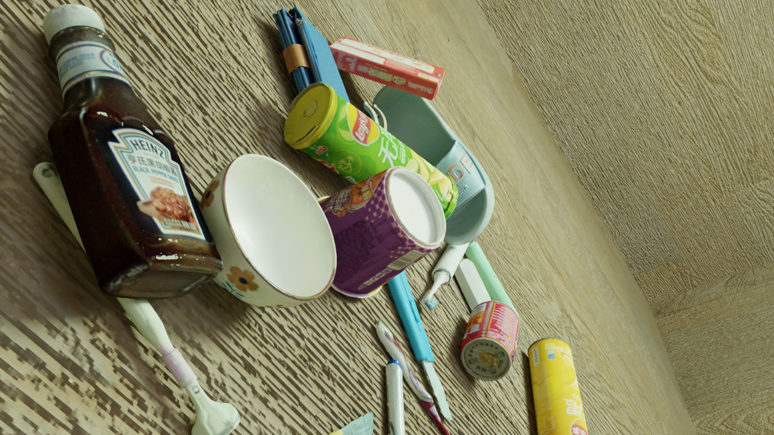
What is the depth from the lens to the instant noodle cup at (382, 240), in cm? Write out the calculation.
Edge pixels: (333, 279), (445, 227)
True size parallel to the image plane ≈ 11.7 cm
Size in the image = √((445 − 333)² + (279 − 227)²) = 123 px
Focal length ≈ 550 px
Depth = focal length × true size / size in the image = 550 × 11.7 / 123 = 52.3 cm
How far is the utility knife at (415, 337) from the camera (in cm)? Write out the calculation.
Edge pixels: (396, 276), (445, 419)
True size parallel to the image plane ≈ 16.5 cm
Size in the image = √((445 − 396)² + (419 − 276)²) = 151 px
Depth = focal length × true size / size in the image = 550 × 16.5 / 151 = 60.1 cm
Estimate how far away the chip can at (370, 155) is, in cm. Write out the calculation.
Edge pixels: (294, 99), (449, 216)
True size parallel to the image plane ≈ 21.4 cm
Size in the image = √((449 − 294)² + (216 − 99)²) = 194 px
Depth = focal length × true size / size in the image = 550 × 21.4 / 194 = 60.7 cm
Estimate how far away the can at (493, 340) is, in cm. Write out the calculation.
Edge pixels: (490, 300), (490, 380)
True size parallel to the image plane ≈ 10.1 cm
Size in the image = 380 − 300 = 80 px
Depth = focal length × true size / size in the image = 550 × 10.1 / 80 = 69.4 cm
